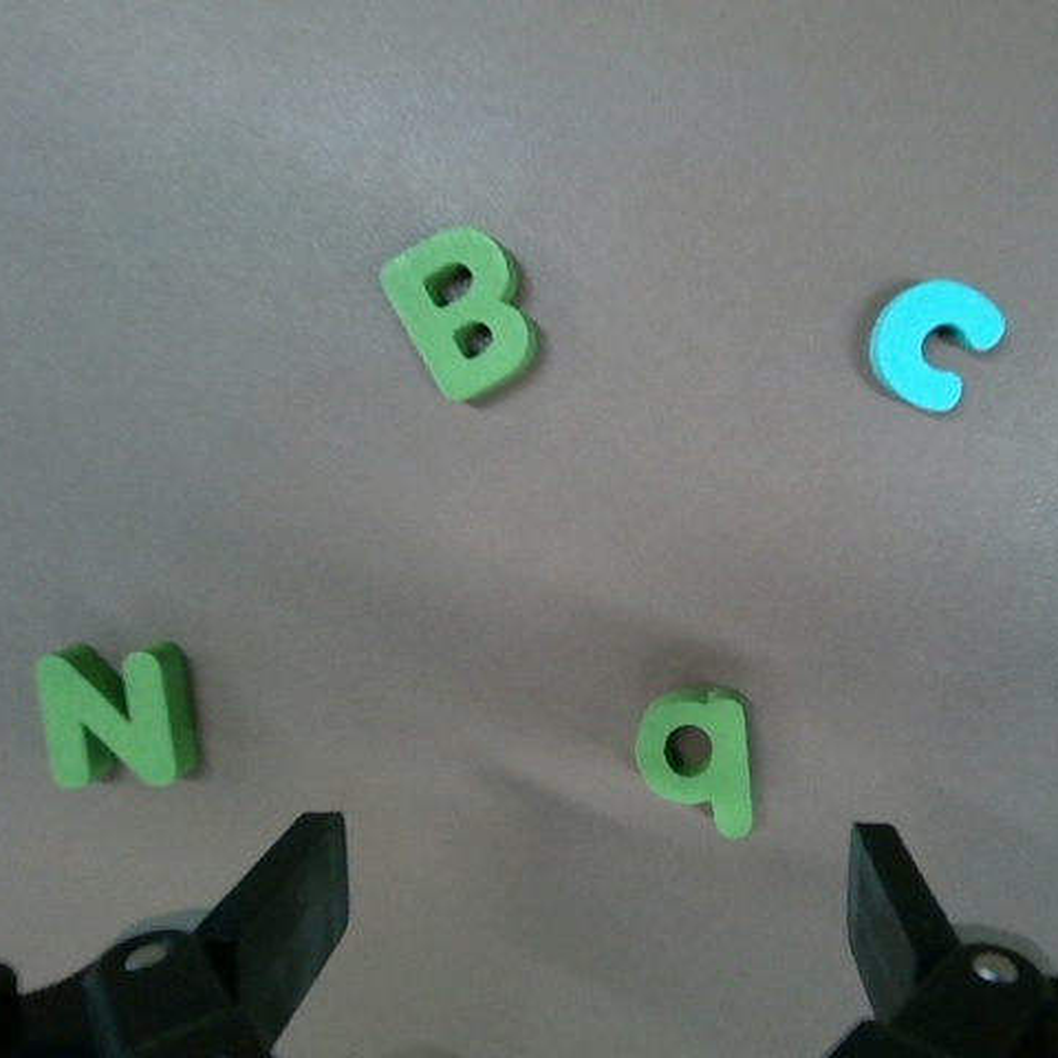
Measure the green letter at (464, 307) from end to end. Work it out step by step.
Actual size ≈ 3.2 cm
Endpoints: (427, 238), (505, 382)
Size in the image = √((505 − 427)² + (382 − 238)²) = 164 px
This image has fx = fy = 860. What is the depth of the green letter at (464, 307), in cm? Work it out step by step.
Depth = focal length × actual size / size in the image = 860 × 3.2 / 164 = 16.8 cm
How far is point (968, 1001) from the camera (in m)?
0.098
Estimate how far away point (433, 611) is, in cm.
18.9
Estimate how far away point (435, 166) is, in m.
0.173
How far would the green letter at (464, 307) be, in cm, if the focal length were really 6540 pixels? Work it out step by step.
Depth = focal length × actual size / size in the image = 6540 × 3.2 / 164 = 127.6 cm
